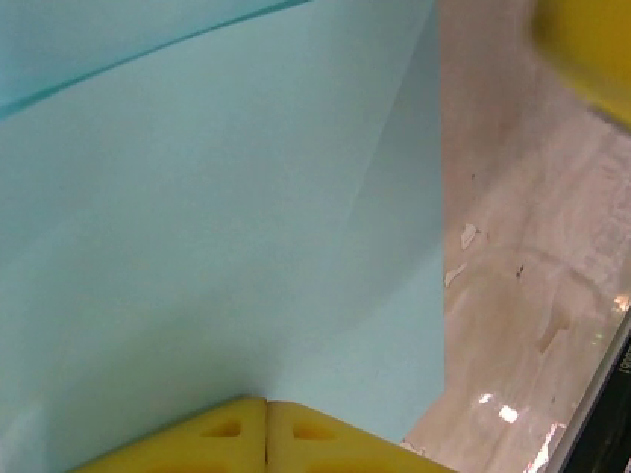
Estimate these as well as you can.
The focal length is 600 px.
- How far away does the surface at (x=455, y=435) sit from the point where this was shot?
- about 6.7 in
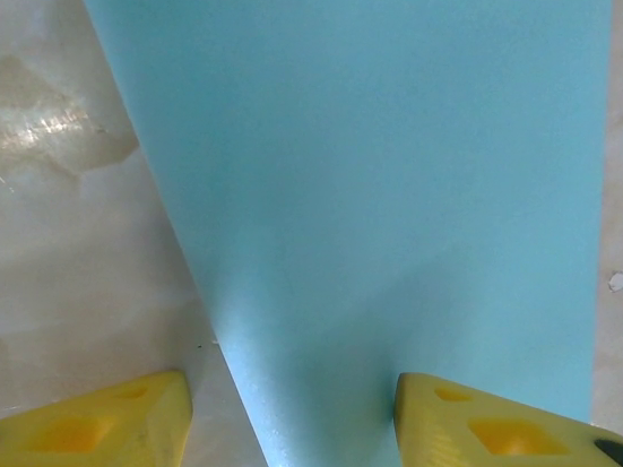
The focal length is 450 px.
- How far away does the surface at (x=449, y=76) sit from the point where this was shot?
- about 3.3 in
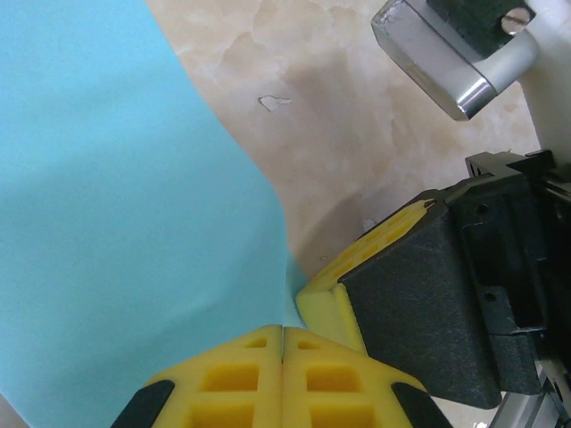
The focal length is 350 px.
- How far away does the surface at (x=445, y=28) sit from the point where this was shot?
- about 3.5 in
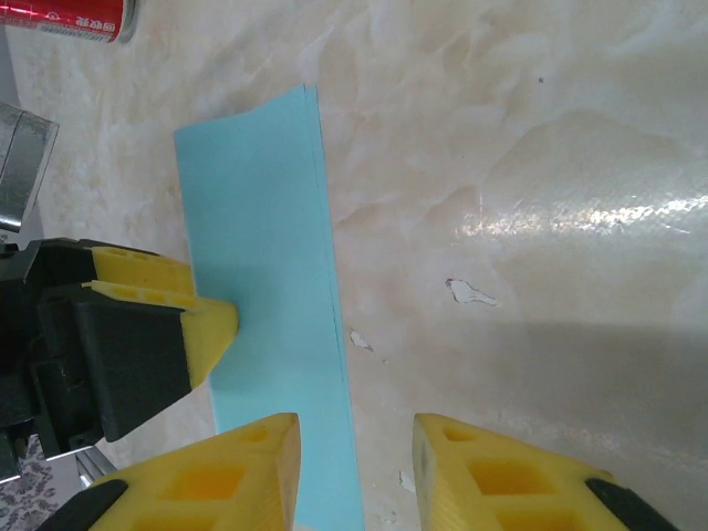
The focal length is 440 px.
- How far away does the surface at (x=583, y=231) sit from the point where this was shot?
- about 4.1 in
